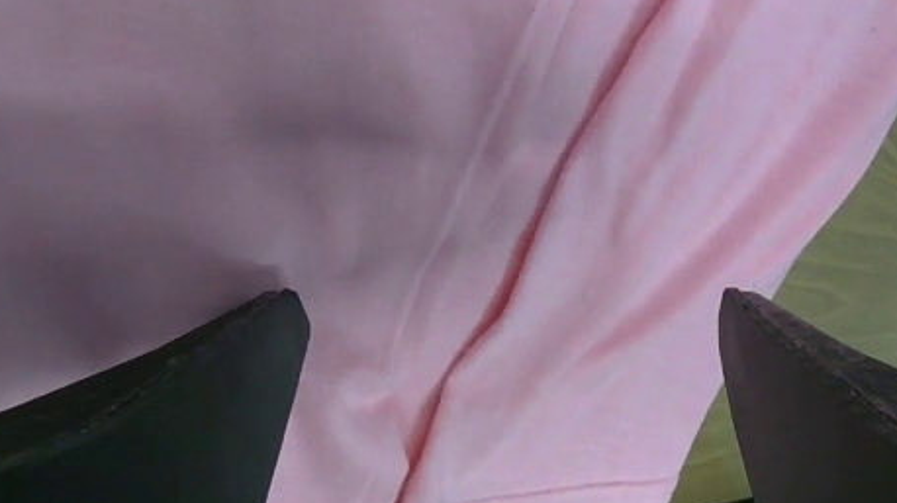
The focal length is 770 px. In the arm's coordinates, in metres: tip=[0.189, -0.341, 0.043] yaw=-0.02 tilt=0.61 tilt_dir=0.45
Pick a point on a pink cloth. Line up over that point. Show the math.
Pink cloth: pixel (506, 53)
Where the gripper would land: (439, 228)
Offset right in the image: about 0.018 m
Offset up in the image: about 0.038 m
Image right, in the arm's axes = (cos(yaw), sin(yaw)) = (cos(-0.02), sin(-0.02)) = (1.000, -0.020)
Image up, in the arm's axes = (-sin(yaw), cos(yaw)) = (0.020, 1.000)
Move = offset right * image right + offset up * image up = 0.018 * (1.000, -0.020) + 0.038 * (0.020, 1.000) = (0.019, 0.038) m
Goal = tip + move = (0.189, -0.341) + (0.019, 0.038) = (0.208, -0.303) m
Length of the move = sqrt(0.019^2 + 0.038^2) = 0.042 m
Lined up already (within 0.02 m)? 0.042 >= 0.02, so no
